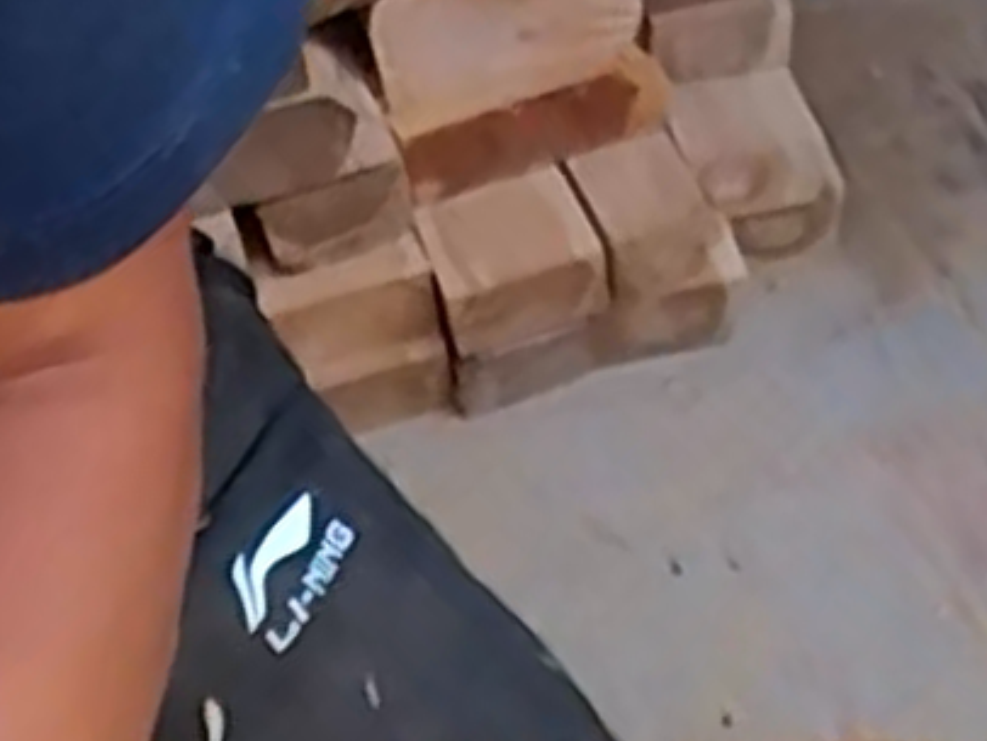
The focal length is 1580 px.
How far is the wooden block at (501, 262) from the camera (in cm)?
108.5
